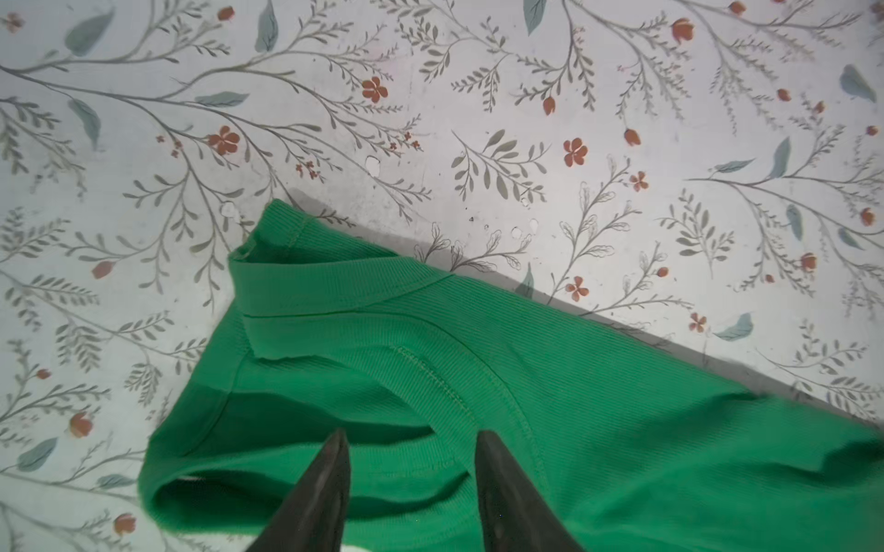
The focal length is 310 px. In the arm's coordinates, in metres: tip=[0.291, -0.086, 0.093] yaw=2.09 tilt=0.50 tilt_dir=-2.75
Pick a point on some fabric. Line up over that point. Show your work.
Fabric: pixel (369, 343)
Where the gripper would land: (404, 382)
Error right in the image ~ -0.018 m
Error up in the image ~ 0.019 m
Image right, in the arm's axes = (cos(yaw), sin(yaw)) = (cos(2.09), sin(2.09)) = (-0.496, 0.868)
Image up, in the arm's axes = (-sin(yaw), cos(yaw)) = (-0.868, -0.496)
Move = error right * image right + error up * image up = -0.018 * (-0.496, 0.868) + 0.019 * (-0.868, -0.496) = (-0.008, -0.025) m
Target = tip + move = (0.291, -0.086) + (-0.008, -0.025) = (0.283, -0.111) m
Length of the move = sqrt((-0.008)**2 + (-0.025)**2) = 0.026 m
Lined up before the move (within 0.02 m)? 0.026 >= 0.02, so no
